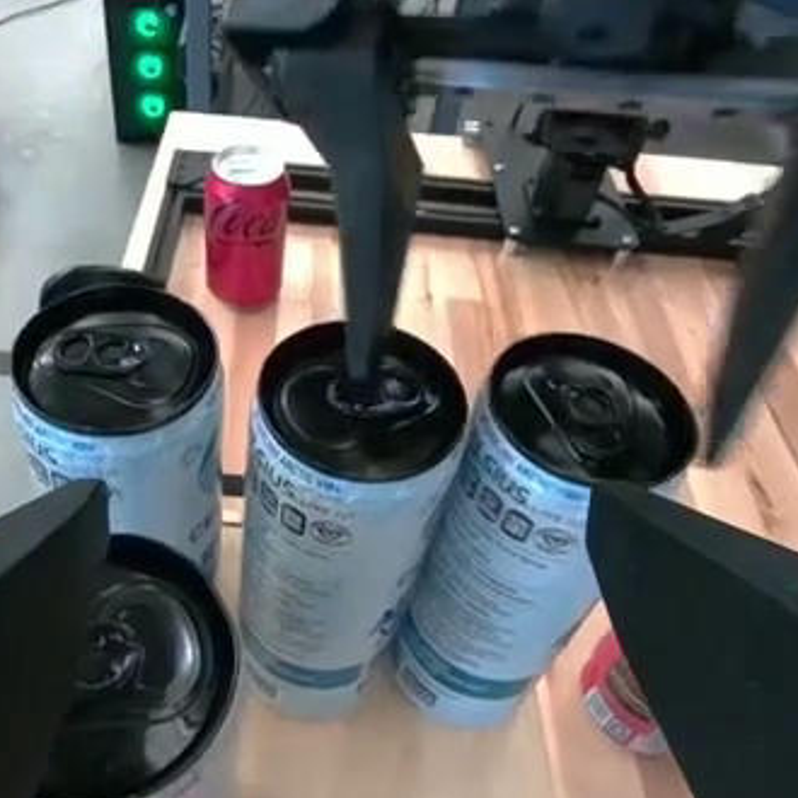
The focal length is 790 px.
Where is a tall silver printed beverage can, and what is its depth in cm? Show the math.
Pixel: (117, 366)
Edges: (19, 425), (219, 429)
Apparent span = sqrt((219 - 19)^2 + (429 - 425)^2) = 200 px
Real span: about 5.1 cm
Distance = focal length * real span / apparent span = 790 * 5.1 / 200 = 20.1 cm
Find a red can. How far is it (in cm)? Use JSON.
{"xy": [245, 180], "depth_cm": 58.4}
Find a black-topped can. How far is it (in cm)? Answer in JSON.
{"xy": [583, 414], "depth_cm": 20.3}
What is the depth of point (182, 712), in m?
0.147
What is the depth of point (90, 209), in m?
2.171
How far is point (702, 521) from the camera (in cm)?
9.0
